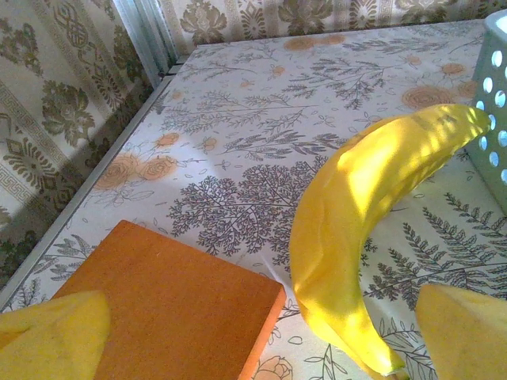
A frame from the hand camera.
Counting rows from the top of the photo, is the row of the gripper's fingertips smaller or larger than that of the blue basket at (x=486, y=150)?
larger
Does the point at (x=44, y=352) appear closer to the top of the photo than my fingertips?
no
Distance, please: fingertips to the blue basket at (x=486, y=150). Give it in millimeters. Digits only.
179
